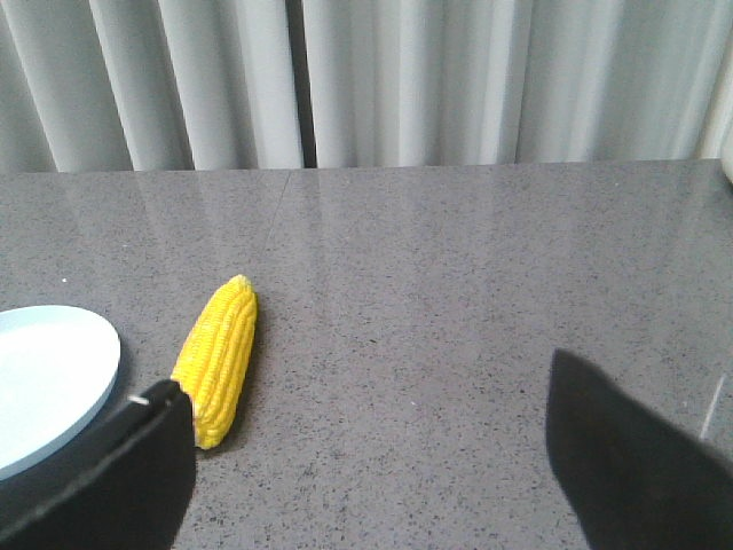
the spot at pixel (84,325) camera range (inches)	19.2
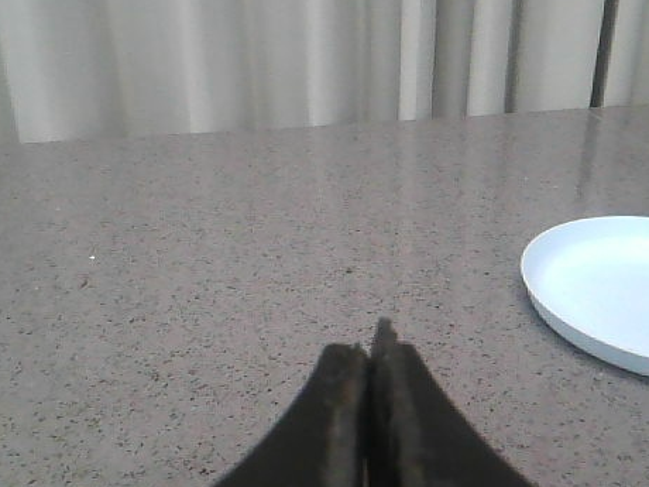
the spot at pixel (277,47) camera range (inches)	30.5
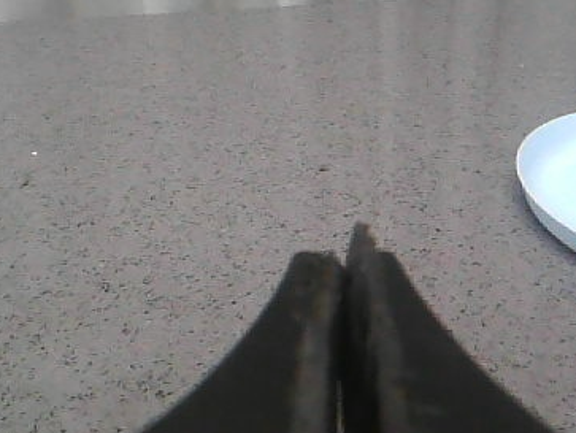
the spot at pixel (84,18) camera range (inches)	29.8
